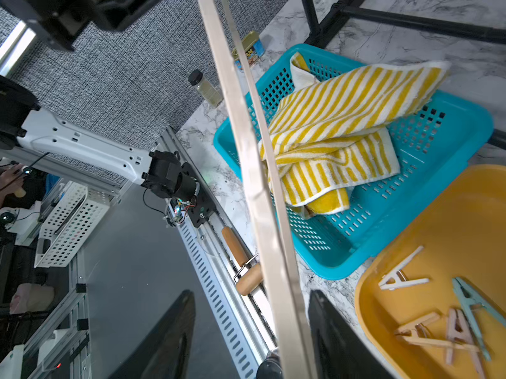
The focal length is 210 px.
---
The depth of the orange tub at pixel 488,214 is 28.1 cm.
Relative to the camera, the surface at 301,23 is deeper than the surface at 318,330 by 52.6 cm.
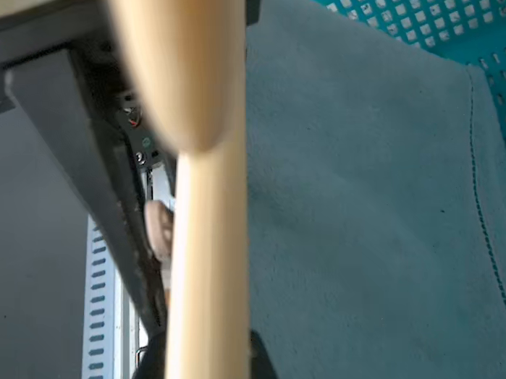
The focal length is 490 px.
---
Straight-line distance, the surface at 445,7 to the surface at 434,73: 7.4 cm.
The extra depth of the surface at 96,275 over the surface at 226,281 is 41.9 cm.
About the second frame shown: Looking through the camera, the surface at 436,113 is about 30.5 cm away.
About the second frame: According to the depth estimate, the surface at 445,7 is 35.1 cm from the camera.
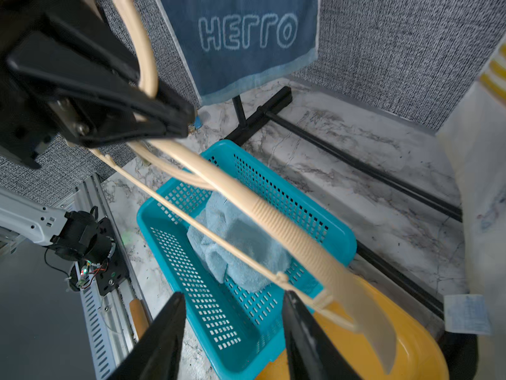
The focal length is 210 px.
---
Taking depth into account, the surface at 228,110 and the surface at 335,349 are 73.5 cm apart.
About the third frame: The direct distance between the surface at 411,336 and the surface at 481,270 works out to 14.3 cm.
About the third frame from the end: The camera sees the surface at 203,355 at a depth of 41.2 cm.
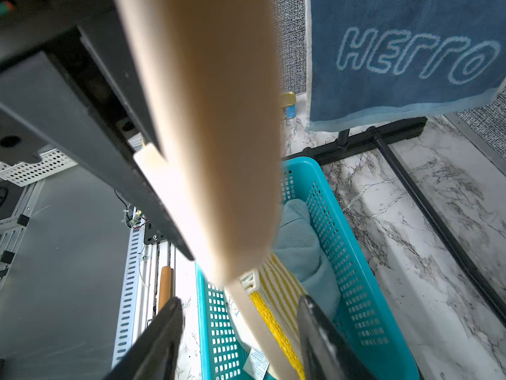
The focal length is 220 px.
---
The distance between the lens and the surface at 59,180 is 70.7 cm.
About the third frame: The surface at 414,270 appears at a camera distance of 39.4 cm.
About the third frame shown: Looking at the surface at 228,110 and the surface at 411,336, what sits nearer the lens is the surface at 411,336.
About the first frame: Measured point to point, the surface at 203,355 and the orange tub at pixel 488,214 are 49.9 cm apart.
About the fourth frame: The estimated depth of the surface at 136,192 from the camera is 7.4 cm.
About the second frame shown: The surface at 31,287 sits 54.6 cm from the camera.
